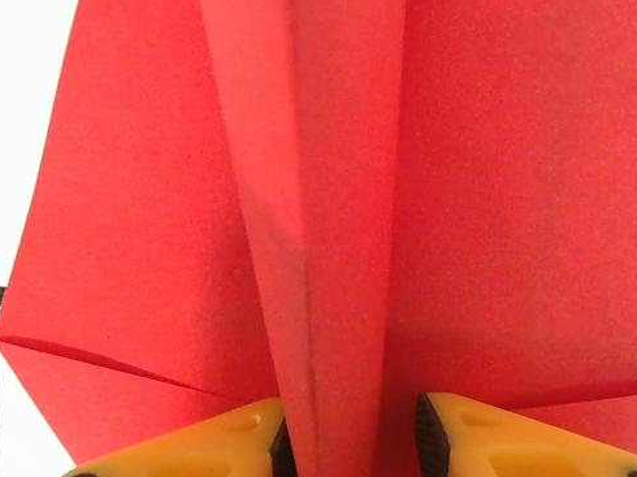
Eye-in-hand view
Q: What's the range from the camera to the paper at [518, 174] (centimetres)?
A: Estimated at 8.3 centimetres.
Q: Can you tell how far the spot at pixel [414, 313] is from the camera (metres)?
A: The spot at pixel [414, 313] sits about 0.087 metres away.
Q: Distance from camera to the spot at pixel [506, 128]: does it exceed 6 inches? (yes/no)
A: No
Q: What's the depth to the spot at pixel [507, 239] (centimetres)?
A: 8.4 centimetres, roughly.
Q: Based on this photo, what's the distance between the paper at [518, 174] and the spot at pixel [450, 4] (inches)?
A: ~1.2 inches
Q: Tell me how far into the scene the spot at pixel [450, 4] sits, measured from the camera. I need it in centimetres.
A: It's roughly 7.9 centimetres from the lens.
